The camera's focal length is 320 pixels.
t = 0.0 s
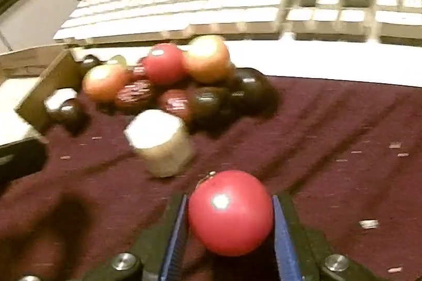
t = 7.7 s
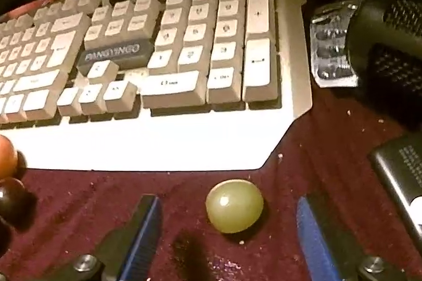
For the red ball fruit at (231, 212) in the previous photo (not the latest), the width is 3.0 cm.
